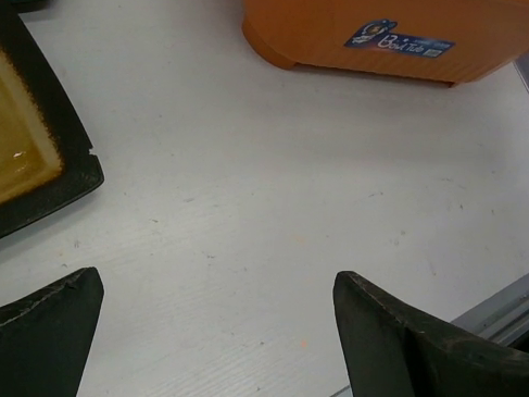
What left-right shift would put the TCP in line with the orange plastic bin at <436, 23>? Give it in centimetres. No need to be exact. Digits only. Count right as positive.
+19
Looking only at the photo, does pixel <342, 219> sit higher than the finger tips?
yes
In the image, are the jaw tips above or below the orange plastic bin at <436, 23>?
below
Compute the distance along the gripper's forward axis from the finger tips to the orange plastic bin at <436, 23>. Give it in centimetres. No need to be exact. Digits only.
30
